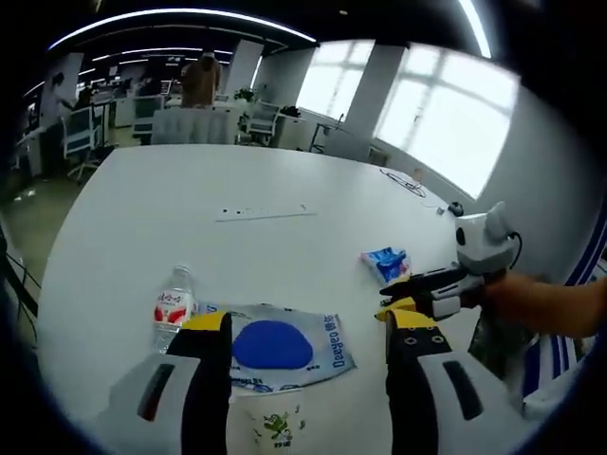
<question>Could you estimate how far the point at (428, 257) is from the camera in centimetres? Answer in JSON.</question>
<answer>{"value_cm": 59.1}</answer>
<question>From the camera, how far is the point at (354, 146) in centimetres? Answer in JSON.</question>
<answer>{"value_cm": 166.8}</answer>
<question>What's the distance to the point at (328, 300) from the camera position in centimetres? Answer in JSON.</question>
<answer>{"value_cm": 34.1}</answer>
<question>From where the camera stands, is the point at (257, 141) or the point at (302, 312) closer? Answer in JSON.</question>
<answer>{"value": "point at (302, 312)"}</answer>
<question>Looking at this photo, what's the depth of the point at (248, 282) in centimetres? Answer in JSON.</question>
<answer>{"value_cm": 32.1}</answer>
<question>Find the depth of the point at (360, 183). (Unit: centimetres) Answer in JSON.</question>
<answer>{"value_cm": 98.6}</answer>
